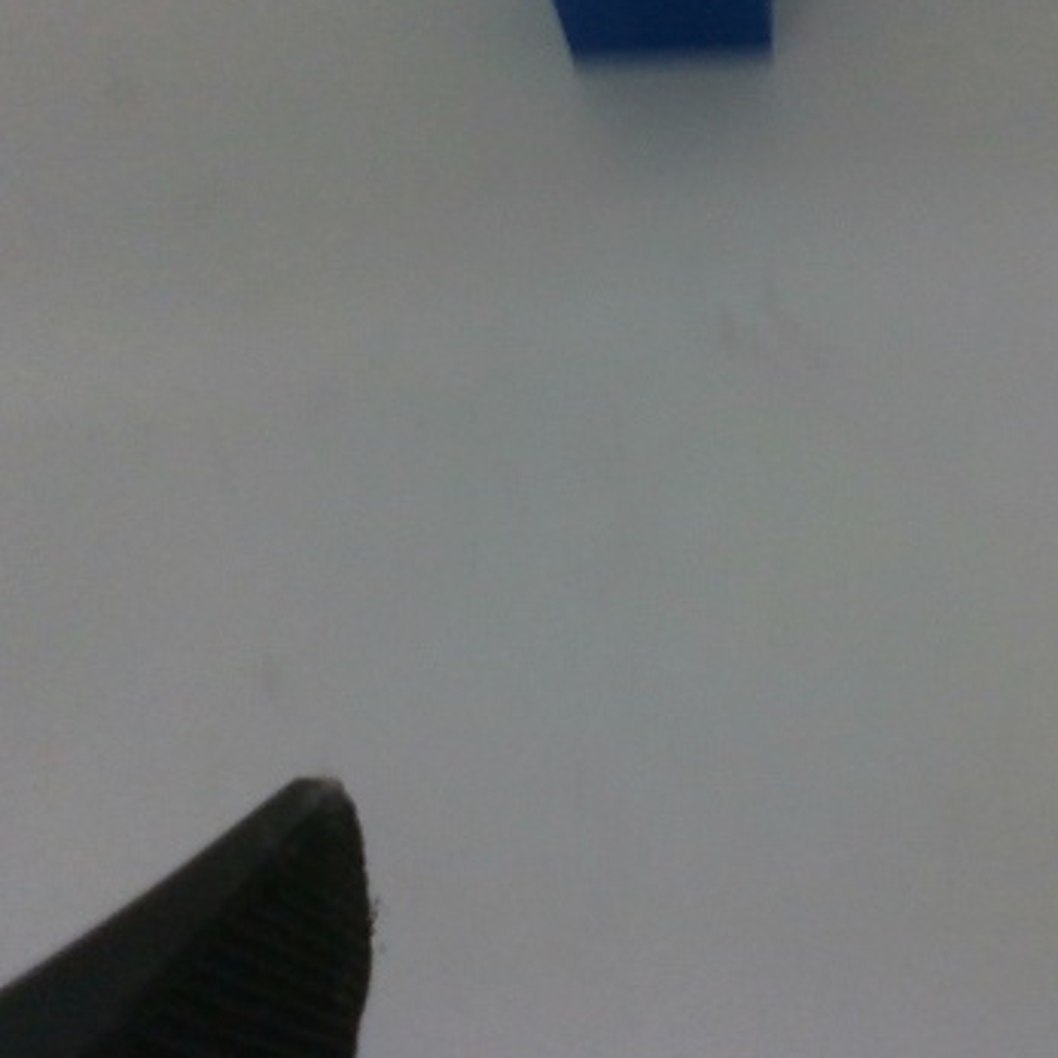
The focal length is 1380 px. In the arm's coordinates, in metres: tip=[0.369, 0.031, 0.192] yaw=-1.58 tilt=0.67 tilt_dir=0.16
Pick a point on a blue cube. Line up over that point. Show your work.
Blue cube: at (629, 16)
Spot straight below the gripper: (849, 916)
Error right in the image ~ -0.046 m
Error up in the image ~ 0.200 m
Image right, in the arm's axes = (cos(yaw), sin(yaw)) = (cos(-1.58), sin(-1.58)) = (-0.009, -1.000)
Image up, in the arm's axes = (-sin(yaw), cos(yaw)) = (1.000, -0.009)
Move = error right * image right + error up * image up = -0.046 * (-0.009, -1.000) + 0.200 * (1.000, -0.009) = (0.200, 0.044) m
New position = tip + move = (0.369, 0.031) + (0.200, 0.044) = (0.569, 0.075) m
Distance to move = sqrt(0.200**2 + 0.044**2) = 0.205 m
Already lined up (within 0.02 m)? 0.205 >= 0.02, so no
